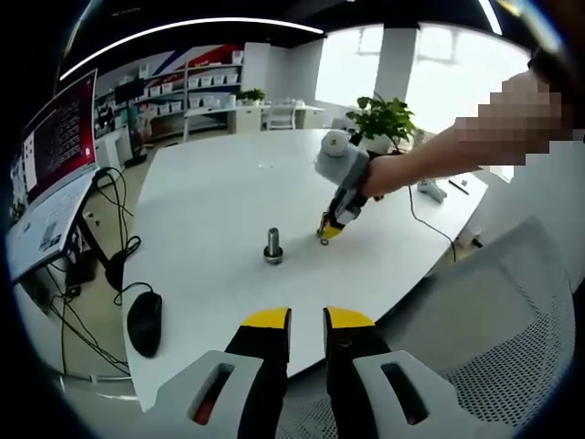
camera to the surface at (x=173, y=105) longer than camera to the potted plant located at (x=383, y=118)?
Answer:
Yes
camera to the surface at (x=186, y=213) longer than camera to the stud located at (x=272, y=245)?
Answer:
Yes
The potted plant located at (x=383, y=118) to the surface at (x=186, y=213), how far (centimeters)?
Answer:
103.6
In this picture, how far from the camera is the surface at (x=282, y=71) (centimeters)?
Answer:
438.2
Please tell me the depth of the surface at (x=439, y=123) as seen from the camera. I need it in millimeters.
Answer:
1971
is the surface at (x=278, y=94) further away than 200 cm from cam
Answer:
Yes
